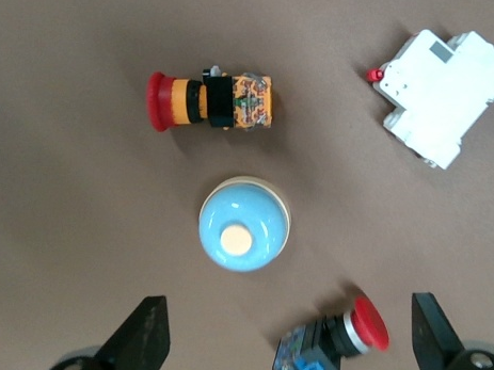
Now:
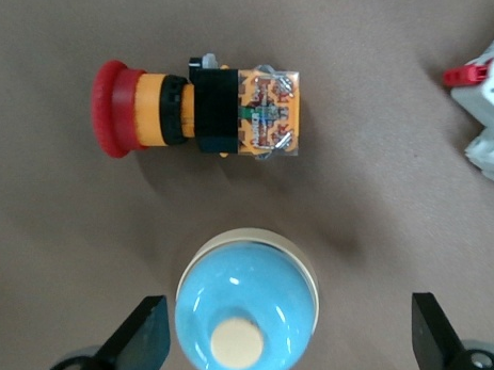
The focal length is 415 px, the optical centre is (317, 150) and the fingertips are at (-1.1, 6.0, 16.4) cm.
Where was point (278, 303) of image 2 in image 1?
[261, 218]
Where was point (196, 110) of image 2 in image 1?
[208, 101]
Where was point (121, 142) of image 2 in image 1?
[163, 122]
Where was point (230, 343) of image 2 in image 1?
[232, 239]
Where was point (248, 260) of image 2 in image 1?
[243, 194]
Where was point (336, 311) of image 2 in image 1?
[303, 230]
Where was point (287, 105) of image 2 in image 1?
[263, 96]
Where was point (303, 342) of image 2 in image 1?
[278, 245]
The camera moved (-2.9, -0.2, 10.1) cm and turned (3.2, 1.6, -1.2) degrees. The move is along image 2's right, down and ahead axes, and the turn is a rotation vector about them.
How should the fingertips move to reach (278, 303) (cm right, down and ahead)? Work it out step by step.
Match in image 1: (261, 218)
Lens distortion: small
Without the rotation = (261, 218) rotated by (-3.2, -1.6, 1.2) degrees = (247, 241)
Disparity in y = 241 - 303 = -62 px
Pixels from centre = 241 - 150 = 91 px
Depth = (focal length * move down - pixels from centre * move ahead) / disparity = (415 * (-0.2) - 91 * 10.1) / (-62) = (-83 - 919.1) / (-62) = -1002.1 / (-62) = 16.2 cm
Right of the camera = (x - centre x) * depth / focal length = (278 - 317) * 16.2 / 415 = -1.5 cm
Down from the camera = (y - centre y) * depth / focal length = (303 - 150) * 16.2 / 415 = 6.0 cm
Offset = (right, down, depth) - fingertips = (-1.5, 6.0, 16.2) - (-1.1, 6.0, 16.4) = (-0.4, 0.0, -0.2) cm
Between the fingers? yes
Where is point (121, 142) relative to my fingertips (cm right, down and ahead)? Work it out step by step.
Match in image 1: (163, 122)
Lens distortion: small, but the shift is too small to rely on once the turn is undone
Depth by eye ~ 15.6 cm
Right of the camera = (x - centre x) * depth / focal length = (121 - 317) * 15.6 / 415 = -7.4 cm
Down from the camera = (y - centre y) * depth / focal length = (142 - 150) * 15.6 / 415 = -0.3 cm
Offset = (right, down, depth) - fingertips = (-7.4, -0.3, 15.6) - (-1.1, 6.0, 16.4) = (-6.3, -6.3, -0.8) cm
Between the fingers? no
